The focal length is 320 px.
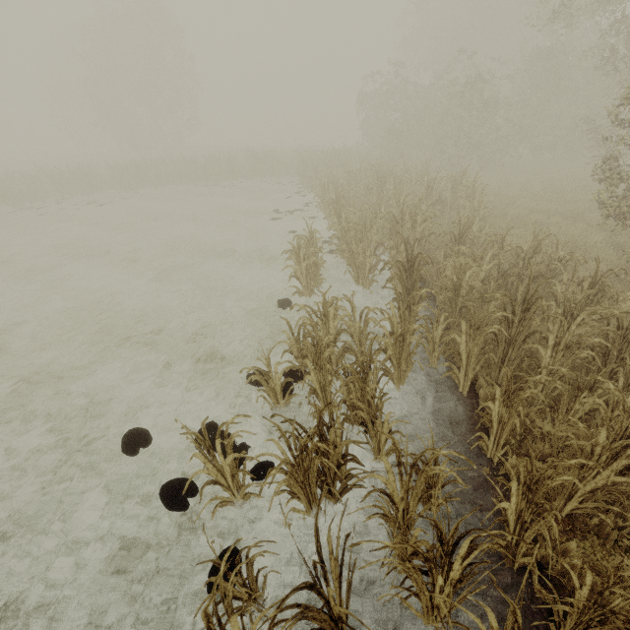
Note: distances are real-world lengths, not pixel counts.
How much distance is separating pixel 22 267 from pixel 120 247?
346cm

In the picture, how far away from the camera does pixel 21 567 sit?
12.7ft

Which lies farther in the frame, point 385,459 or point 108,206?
point 108,206

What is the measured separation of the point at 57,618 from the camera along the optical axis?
3449 millimetres

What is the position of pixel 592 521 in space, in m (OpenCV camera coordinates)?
(2.90, 2.16, 3.30)

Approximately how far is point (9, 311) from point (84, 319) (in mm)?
2728

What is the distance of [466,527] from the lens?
11.7ft

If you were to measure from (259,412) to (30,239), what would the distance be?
16701 mm

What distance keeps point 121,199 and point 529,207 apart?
76.6 ft

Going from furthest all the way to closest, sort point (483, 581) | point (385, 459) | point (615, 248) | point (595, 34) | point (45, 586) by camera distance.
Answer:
point (595, 34) > point (615, 248) > point (45, 586) > point (483, 581) > point (385, 459)

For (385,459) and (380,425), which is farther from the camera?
(380,425)

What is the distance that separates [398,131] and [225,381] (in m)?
20.5

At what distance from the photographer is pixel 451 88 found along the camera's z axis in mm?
16656

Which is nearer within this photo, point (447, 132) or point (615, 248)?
point (615, 248)

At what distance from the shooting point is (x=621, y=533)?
320 cm

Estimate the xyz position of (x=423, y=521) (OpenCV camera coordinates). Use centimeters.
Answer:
(128, 242, 370)

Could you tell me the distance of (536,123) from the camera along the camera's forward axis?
723 inches

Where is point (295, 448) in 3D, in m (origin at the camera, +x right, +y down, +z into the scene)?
(-0.20, 1.38, 3.27)

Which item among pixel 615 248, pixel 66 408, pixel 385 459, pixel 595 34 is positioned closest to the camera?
pixel 385 459

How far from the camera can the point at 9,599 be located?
3.62 m

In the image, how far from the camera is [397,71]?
20.4 m

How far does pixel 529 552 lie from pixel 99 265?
14.3 metres

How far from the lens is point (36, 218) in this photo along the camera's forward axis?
18281mm
